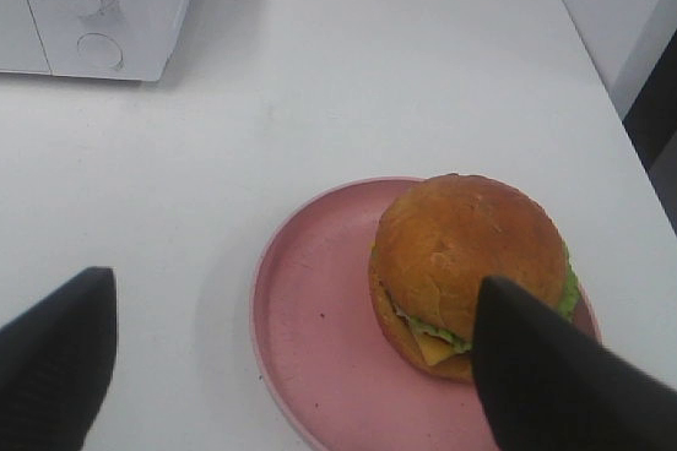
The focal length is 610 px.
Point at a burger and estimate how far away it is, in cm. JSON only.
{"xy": [467, 271], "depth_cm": 30.1}
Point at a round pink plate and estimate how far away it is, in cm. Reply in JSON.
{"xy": [315, 354], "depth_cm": 36.4}
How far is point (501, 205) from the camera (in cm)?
31.8
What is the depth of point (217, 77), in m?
0.556
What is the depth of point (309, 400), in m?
0.345
